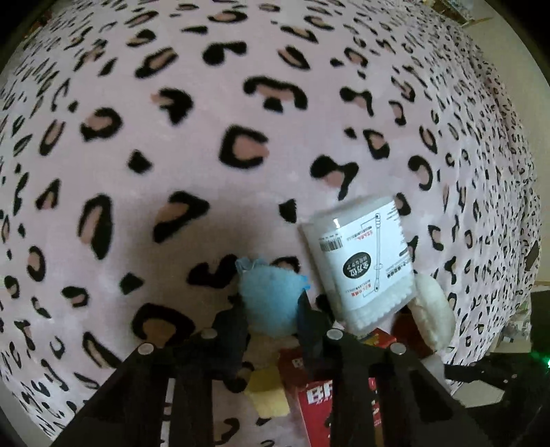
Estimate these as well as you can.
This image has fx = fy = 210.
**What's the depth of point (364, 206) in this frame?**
I'd estimate 11.8 centimeters.

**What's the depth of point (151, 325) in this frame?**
I'd estimate 11.2 centimeters.

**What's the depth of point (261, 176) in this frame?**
I'd estimate 12.9 centimeters.

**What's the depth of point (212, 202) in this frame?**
I'd estimate 12.2 centimeters.

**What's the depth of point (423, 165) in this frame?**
I'd estimate 17.1 centimeters.

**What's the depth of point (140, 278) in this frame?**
I'd estimate 11.1 centimeters.

